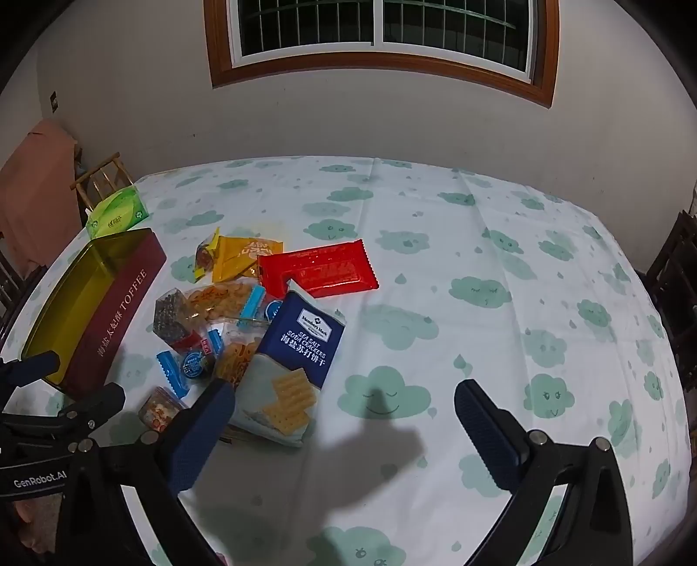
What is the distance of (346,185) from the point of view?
417 millimetres

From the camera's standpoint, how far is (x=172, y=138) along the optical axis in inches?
42.55

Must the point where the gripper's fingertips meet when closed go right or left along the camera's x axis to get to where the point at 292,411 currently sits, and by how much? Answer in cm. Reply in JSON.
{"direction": "left", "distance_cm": 3.4}

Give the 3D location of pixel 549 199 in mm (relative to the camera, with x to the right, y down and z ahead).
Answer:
(457, -225, 430)

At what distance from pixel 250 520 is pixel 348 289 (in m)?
0.217

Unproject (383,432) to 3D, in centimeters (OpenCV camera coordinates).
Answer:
(2.9, 9.4, 17.5)

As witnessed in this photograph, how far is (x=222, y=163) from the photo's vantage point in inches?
21.67

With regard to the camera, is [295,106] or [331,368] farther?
[295,106]

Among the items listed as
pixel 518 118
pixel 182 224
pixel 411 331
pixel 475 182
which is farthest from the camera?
pixel 518 118

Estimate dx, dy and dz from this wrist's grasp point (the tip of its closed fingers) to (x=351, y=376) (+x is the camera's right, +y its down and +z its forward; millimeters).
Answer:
(6, 23, 75)

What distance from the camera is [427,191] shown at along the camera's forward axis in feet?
1.323

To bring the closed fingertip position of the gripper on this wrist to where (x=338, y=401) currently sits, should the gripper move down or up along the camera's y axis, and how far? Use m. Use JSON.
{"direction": "down", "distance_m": 0.039}

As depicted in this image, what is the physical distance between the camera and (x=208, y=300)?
23.4 cm

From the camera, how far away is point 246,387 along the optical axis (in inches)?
6.33

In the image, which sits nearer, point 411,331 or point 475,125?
point 411,331

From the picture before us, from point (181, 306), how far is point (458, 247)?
12.08 inches

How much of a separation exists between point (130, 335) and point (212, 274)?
0.408ft

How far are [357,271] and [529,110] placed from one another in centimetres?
121.4

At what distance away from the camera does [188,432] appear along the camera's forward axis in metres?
0.064

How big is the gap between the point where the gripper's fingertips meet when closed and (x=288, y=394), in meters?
0.060

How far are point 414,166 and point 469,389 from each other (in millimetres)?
509

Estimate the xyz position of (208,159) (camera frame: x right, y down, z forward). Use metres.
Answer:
(-0.735, -0.770, 1.173)

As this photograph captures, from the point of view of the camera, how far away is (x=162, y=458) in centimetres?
5.2

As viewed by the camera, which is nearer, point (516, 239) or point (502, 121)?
point (516, 239)

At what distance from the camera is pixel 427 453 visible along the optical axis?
0.531 ft

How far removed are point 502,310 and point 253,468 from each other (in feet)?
0.879

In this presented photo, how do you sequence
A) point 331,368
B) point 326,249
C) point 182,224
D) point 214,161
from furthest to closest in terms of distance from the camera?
point 214,161 → point 182,224 → point 326,249 → point 331,368
